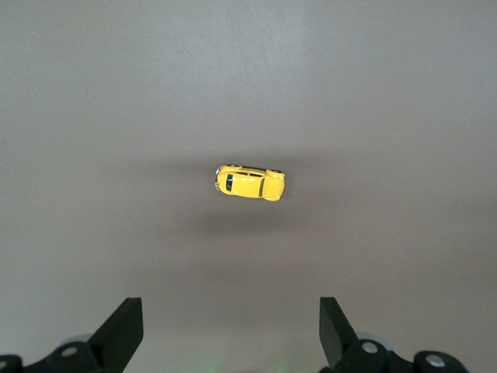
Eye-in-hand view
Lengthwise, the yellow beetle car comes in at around 4 inches.
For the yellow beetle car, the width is 2 inches.
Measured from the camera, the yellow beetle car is 18 inches away.
